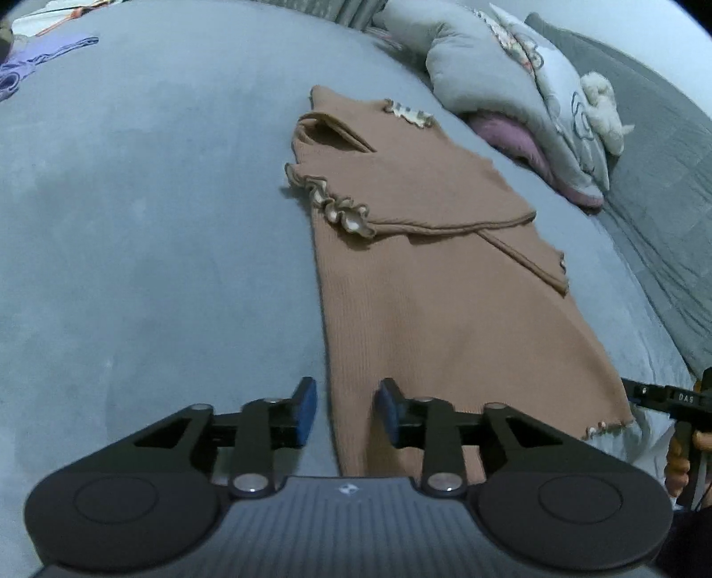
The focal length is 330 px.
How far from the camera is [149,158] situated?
7.92 inches

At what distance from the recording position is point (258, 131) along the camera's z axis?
27.6cm

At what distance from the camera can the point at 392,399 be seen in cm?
12.3

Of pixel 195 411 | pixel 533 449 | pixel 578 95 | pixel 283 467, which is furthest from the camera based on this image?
pixel 578 95

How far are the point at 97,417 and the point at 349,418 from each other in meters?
0.122

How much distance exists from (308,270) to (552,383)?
19.1cm

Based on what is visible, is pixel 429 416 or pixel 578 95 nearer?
pixel 429 416

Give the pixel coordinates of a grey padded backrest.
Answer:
(667, 186)

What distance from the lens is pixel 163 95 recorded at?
0.836 feet

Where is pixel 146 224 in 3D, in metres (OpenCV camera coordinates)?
(-0.125, -0.051, 0.173)

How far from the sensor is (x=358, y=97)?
45.3 centimetres

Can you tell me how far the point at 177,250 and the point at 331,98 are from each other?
30.6 centimetres

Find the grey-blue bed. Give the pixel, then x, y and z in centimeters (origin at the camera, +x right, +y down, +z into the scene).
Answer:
(155, 222), at (-12.1, -5.2, 17.6)

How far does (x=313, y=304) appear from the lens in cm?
19.5

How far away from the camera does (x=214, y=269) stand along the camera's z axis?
178 millimetres

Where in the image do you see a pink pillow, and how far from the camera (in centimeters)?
[511, 133], 61.6 centimeters

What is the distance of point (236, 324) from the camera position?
0.547 ft

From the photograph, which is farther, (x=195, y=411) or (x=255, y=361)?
(x=255, y=361)

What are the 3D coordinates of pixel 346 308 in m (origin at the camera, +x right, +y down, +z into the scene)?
(-0.001, 0.002, 0.193)

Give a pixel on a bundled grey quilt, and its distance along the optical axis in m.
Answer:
[511, 84], 0.579 m

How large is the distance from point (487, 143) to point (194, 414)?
30.80 inches
